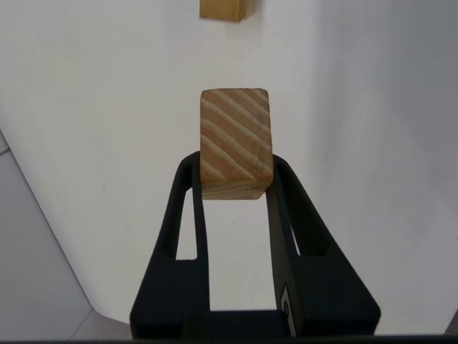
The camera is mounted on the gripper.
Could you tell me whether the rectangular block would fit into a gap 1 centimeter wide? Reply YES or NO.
NO
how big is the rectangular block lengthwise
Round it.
4 centimeters
